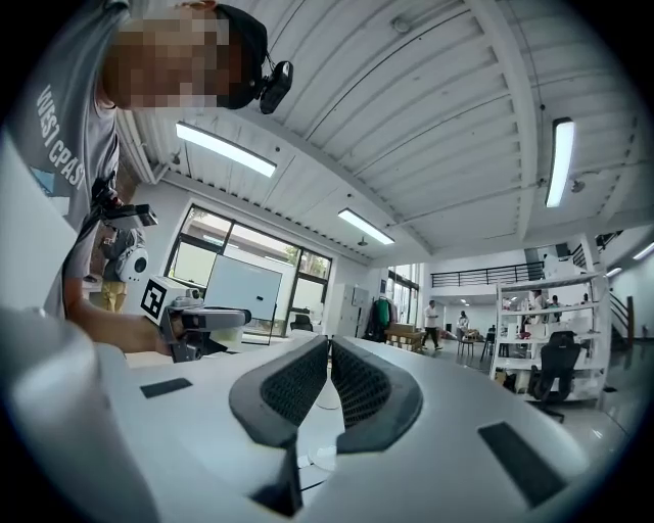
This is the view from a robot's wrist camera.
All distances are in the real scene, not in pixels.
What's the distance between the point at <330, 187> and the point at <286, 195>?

Straight line: 81.1 centimetres.

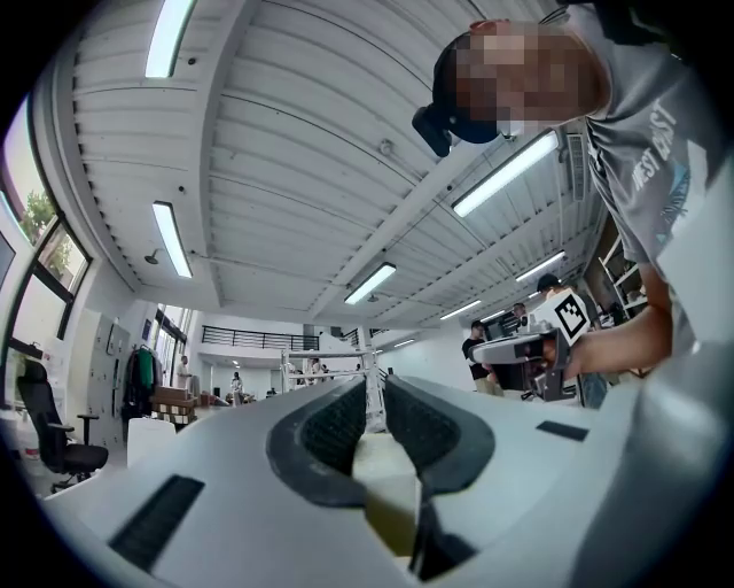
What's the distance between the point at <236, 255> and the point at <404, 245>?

Straight line: 235.8 centimetres.

